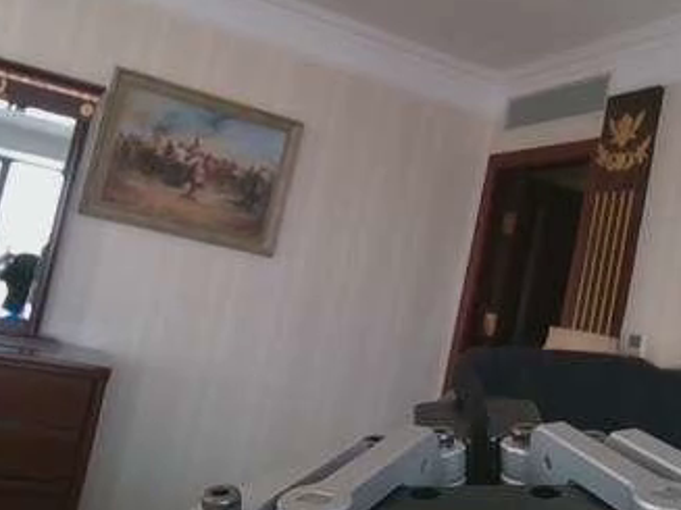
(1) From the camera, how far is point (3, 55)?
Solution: 3.12 m.
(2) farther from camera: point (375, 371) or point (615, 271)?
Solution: Point (375, 371).
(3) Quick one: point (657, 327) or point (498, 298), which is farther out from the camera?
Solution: Point (498, 298).
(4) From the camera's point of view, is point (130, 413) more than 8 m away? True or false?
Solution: False.
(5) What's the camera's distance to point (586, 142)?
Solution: 3.17 m.
